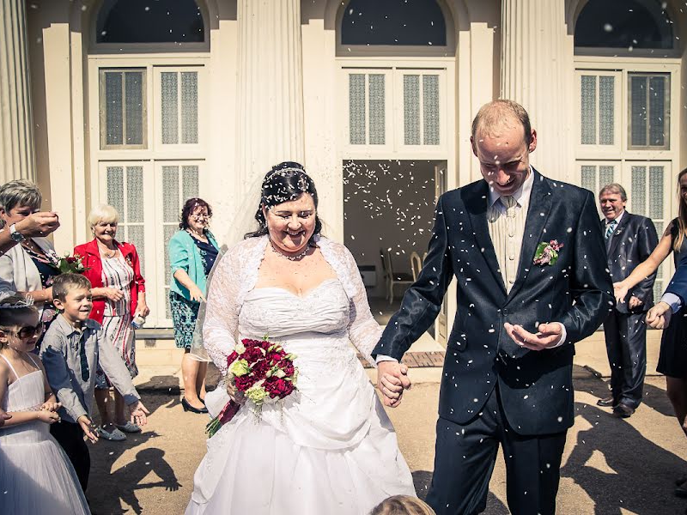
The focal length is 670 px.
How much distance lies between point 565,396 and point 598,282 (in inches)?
19.4

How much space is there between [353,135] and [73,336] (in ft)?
19.2

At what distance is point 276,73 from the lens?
27.9 ft

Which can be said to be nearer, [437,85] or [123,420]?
[123,420]

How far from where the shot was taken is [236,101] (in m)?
8.77

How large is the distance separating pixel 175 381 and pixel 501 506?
178 inches

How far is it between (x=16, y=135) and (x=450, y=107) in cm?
574

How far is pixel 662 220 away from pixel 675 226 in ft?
18.4

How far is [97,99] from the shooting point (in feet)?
31.3

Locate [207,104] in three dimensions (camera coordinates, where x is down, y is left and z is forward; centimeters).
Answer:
(-215, 191, 944)

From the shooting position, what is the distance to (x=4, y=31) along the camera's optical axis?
8426 mm

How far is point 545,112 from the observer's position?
338 inches

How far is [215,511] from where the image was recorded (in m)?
2.96

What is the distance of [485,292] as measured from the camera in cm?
281

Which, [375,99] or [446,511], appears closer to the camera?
[446,511]

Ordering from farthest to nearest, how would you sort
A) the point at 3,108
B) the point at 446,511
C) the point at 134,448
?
1. the point at 3,108
2. the point at 134,448
3. the point at 446,511

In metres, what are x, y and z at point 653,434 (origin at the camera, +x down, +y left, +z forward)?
(1.51, -2.64, 5.63)

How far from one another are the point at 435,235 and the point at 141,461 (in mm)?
3348

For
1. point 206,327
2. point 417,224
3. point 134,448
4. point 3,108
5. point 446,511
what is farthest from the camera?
point 417,224

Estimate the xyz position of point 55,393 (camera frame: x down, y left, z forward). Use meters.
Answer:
(0.77, 1.64, 3.84)

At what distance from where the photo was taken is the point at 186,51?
9.49m

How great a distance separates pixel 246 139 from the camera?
8.45 meters

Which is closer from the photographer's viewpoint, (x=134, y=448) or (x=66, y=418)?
(x=66, y=418)
